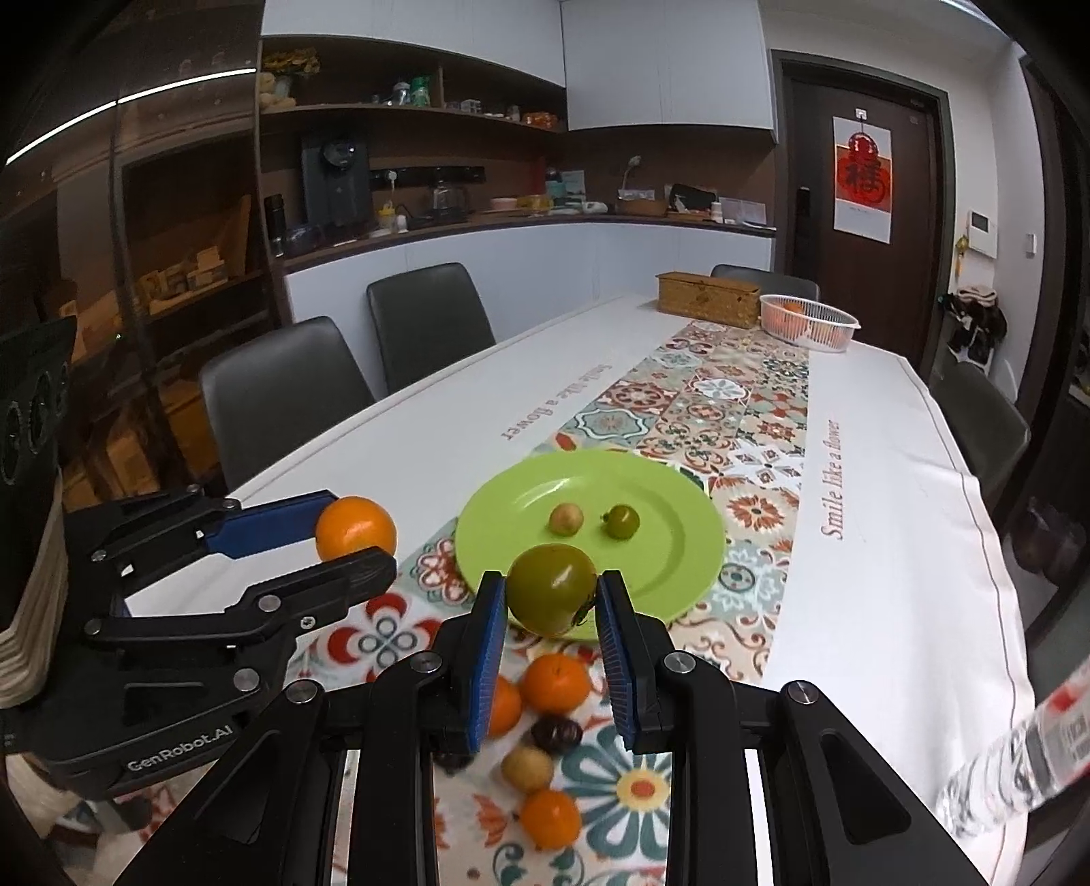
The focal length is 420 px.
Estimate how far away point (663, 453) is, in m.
0.450
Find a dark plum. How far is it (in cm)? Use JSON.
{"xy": [556, 735], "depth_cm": 19.2}
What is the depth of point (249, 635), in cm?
7.8
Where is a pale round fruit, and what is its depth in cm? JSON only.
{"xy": [526, 769], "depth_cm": 17.4}
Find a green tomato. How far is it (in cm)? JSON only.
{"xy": [552, 597], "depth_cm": 11.2}
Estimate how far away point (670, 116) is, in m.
1.332
